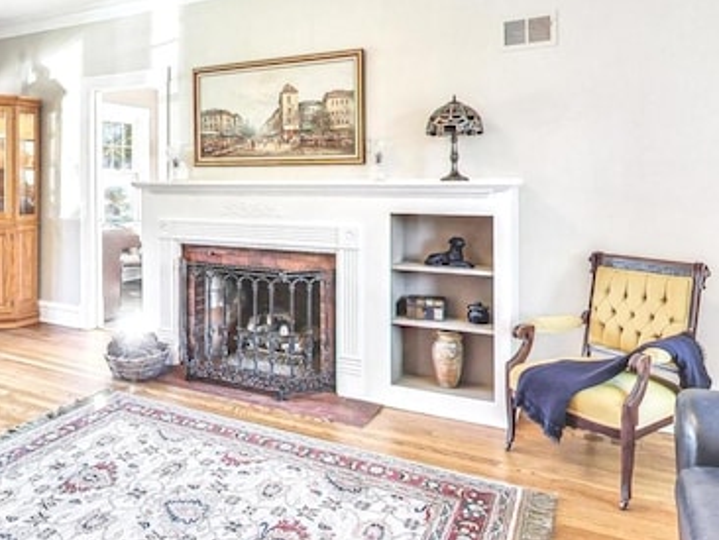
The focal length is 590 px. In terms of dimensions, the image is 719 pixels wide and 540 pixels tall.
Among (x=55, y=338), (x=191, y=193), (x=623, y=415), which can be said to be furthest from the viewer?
(x=55, y=338)

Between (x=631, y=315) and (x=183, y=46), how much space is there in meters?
3.44

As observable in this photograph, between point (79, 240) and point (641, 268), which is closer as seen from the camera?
point (641, 268)

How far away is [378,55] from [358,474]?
2.47 m

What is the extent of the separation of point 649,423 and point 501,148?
1.59 m

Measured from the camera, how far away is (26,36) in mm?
4868

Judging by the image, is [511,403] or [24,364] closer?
[511,403]

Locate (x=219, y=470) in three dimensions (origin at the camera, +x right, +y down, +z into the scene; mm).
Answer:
(-648, 890, 2695)

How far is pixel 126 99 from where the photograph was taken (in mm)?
5635

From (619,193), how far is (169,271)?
2.83 metres

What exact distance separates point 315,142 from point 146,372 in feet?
6.22

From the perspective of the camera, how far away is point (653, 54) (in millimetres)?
3202

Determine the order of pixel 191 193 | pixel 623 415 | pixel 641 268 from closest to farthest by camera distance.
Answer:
pixel 623 415
pixel 641 268
pixel 191 193

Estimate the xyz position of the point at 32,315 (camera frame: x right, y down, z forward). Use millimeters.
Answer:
(-3007, 419, 5071)

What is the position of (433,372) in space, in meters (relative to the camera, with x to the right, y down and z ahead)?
(0.42, 0.60, 3.82)

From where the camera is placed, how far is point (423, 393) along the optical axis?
11.7 feet

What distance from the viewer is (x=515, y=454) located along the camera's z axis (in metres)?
3.08

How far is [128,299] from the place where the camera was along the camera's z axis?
5928 millimetres

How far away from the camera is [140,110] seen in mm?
5980

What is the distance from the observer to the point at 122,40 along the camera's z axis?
445 centimetres

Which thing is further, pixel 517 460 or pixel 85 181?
pixel 85 181

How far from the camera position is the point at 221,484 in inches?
102

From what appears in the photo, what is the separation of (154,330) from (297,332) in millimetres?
1111
